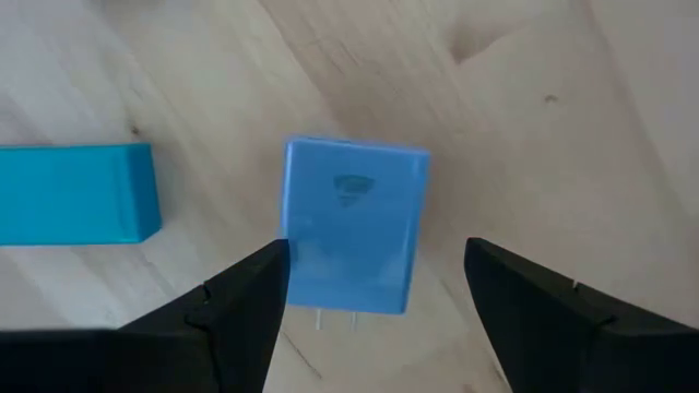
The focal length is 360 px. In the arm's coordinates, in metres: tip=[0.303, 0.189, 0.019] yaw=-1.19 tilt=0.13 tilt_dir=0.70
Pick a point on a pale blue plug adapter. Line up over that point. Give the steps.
Pale blue plug adapter: pixel (353, 222)
Going straight down, the gripper lands at: (382, 254)
Error right in the picture: about -0.009 m
Error up in the picture: about 0.010 m
Picture right, in the arm's axes = (cos(yaw), sin(yaw)) = (cos(-1.19), sin(-1.19)) = (0.372, -0.928)
Picture up, in the arm's axes = (-sin(yaw), cos(yaw)) = (0.928, 0.372)
Move = error right * picture right + error up * picture up = -0.009 * (0.372, -0.928) + 0.010 * (0.928, 0.372) = (0.006, 0.012) m
Goal = tip + move = (0.303, 0.189) + (0.006, 0.012) = (0.309, 0.201) m
Length of the move = sqrt(0.006^2 + 0.012^2) = 0.013 m
Lined up before moving (within 0.02 m)? 0.013 < 0.02, so yes
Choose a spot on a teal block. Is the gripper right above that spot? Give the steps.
Teal block: pixel (75, 193)
Going straight down, the gripper lands at: (382, 254)
Error right in the picture: about -0.103 m
Error up in the picture: about 0.015 m
Picture right, in the arm's axes = (cos(yaw), sin(yaw)) = (cos(-1.19), sin(-1.19)) = (0.372, -0.928)
Picture up, in the arm's axes = (-sin(yaw), cos(yaw)) = (0.928, 0.372)
Move = error right * picture right + error up * picture up = -0.103 * (0.372, -0.928) + 0.015 * (0.928, 0.372) = (-0.024, 0.101) m
Goal = tip + move = (0.303, 0.189) + (-0.024, 0.101) = (0.279, 0.290) m
Length of the move = sqrt((-0.024)^2 + 0.101^2) = 0.104 m
Lined up (within 0.02 m)? 0.104 >= 0.02, so no
